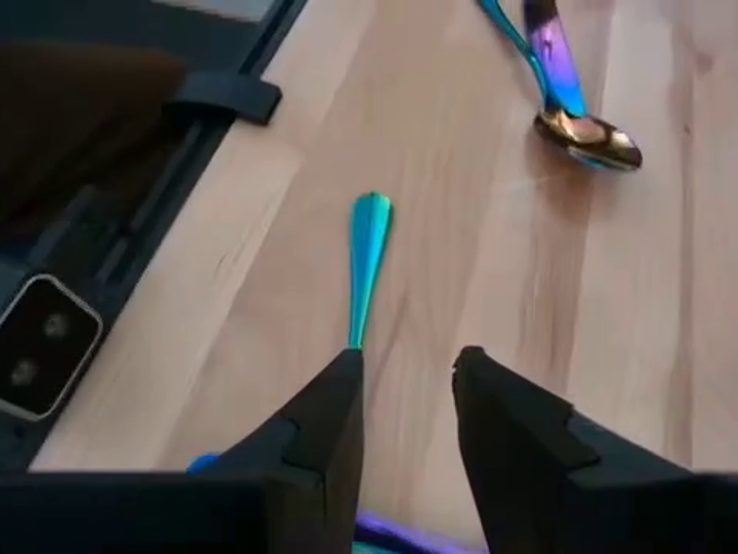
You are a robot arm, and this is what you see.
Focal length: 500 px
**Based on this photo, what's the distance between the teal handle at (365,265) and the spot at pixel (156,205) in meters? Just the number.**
0.106

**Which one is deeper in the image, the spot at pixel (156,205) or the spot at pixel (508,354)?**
spot at pixel (156,205)

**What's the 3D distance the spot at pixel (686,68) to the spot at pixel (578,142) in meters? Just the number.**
0.108

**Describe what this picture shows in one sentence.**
A black two-fingered gripper is held over a light wooden surface with shiny, rainbow-coloured metal cutlery on it.

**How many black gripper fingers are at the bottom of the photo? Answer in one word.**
Two

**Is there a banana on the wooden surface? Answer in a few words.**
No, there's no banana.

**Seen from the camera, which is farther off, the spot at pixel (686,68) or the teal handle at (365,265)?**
spot at pixel (686,68)

